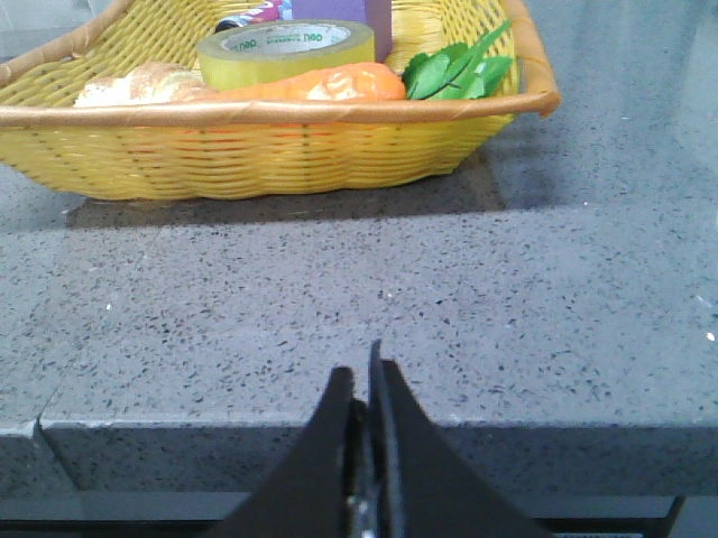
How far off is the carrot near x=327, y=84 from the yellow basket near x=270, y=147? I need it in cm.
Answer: 3.9 centimetres
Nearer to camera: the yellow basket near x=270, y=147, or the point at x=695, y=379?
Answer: The point at x=695, y=379
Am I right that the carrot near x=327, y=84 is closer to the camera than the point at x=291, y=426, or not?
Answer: No
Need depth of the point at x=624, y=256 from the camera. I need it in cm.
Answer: 23.3 centimetres
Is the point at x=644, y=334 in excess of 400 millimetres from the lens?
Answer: No
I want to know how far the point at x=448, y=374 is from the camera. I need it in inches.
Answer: 7.4 inches
